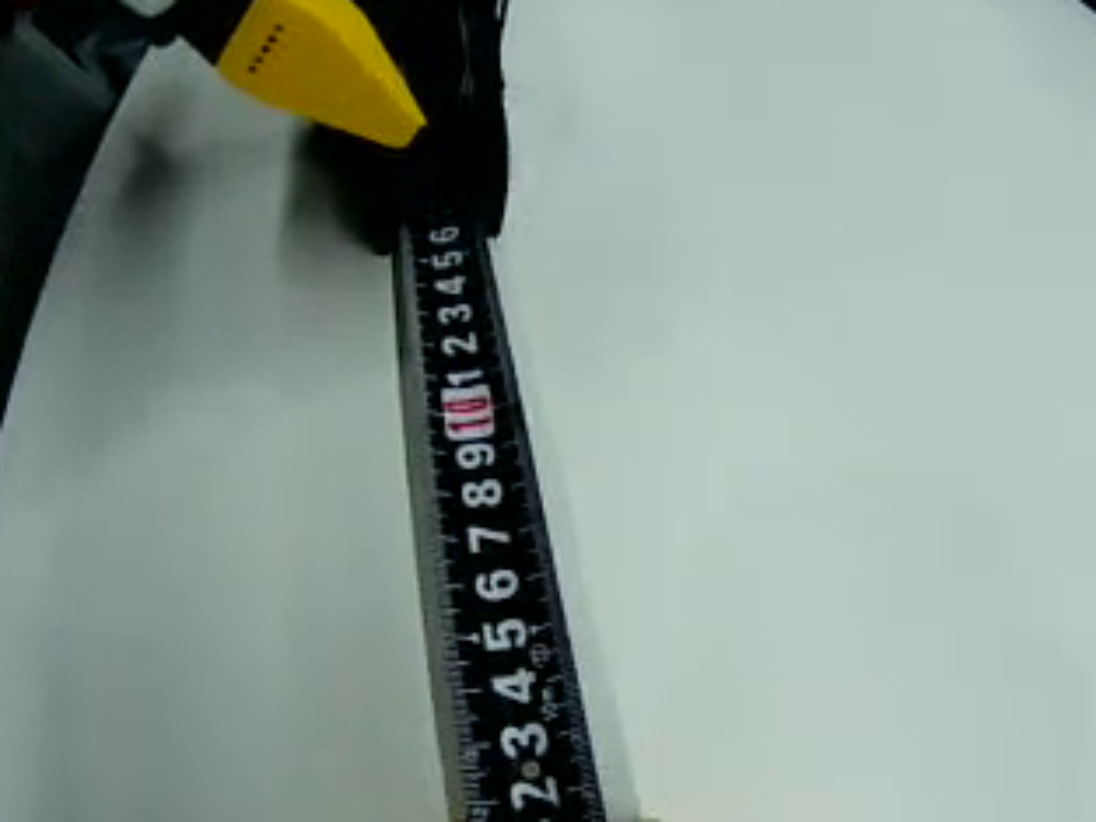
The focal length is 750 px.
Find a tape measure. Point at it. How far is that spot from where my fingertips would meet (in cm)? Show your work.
Where the fingertips would meet: at (548, 819), depth ≈ 12.5 cm
Tape measure: at (505, 676), depth ≈ 12.5 cm
Ahead = object depth − fingertip depth = 12.5 − 12.5 = 0.0 cm
Right of the fingertips ≈ -0.8 cm
Down from the fingertips ≈ -2.8 cm
Straight-line distance = √(ahead² + right² + down²) = √(0.0² + (-0.8)² + (-2.8)²) = 2.9 cm
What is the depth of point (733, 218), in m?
0.200
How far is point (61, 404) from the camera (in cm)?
18.2
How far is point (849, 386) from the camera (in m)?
0.170
